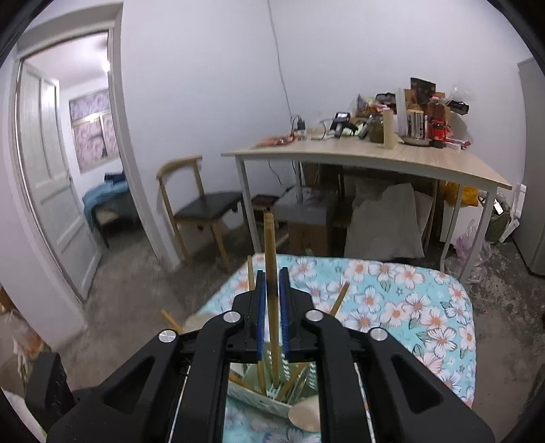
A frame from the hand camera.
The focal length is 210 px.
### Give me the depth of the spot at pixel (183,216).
Around 115.1 cm.

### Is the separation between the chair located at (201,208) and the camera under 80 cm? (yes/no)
No

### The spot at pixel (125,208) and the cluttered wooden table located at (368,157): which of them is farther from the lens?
The farther one is the spot at pixel (125,208).

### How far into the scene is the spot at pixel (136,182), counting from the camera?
I'd estimate 116.1 cm.

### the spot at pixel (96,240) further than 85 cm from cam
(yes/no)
Yes

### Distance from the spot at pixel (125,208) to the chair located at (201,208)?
It comes to 132.3 cm.

